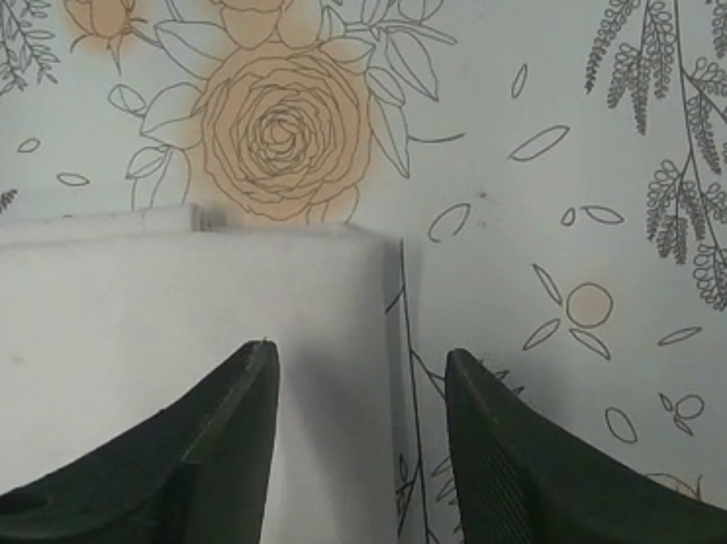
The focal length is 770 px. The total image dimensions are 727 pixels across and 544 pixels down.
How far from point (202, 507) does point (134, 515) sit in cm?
1.6

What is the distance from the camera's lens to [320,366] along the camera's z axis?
16.9 cm

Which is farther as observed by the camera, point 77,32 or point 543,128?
point 77,32

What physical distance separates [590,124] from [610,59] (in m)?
0.013

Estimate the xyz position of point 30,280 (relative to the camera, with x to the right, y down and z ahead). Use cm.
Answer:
(-7.5, 0.2, 17.2)

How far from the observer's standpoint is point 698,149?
15.1 centimetres

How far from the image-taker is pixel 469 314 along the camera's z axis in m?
0.165

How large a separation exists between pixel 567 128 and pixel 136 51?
10.1 centimetres

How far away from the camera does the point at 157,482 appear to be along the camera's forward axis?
80mm

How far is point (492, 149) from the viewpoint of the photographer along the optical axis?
0.530ft

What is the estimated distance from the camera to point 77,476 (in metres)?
0.083

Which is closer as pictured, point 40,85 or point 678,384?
point 678,384

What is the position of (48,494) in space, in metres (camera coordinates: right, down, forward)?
(-0.031, 0.022, 0.076)

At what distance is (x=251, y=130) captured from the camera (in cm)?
17.5

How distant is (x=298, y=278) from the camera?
166 millimetres

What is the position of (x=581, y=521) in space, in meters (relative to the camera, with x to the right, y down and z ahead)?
(0.019, 0.022, 0.066)

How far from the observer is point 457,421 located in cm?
12.4

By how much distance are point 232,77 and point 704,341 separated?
11.6cm

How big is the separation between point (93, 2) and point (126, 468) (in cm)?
13.7

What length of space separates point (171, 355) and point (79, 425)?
0.027 metres
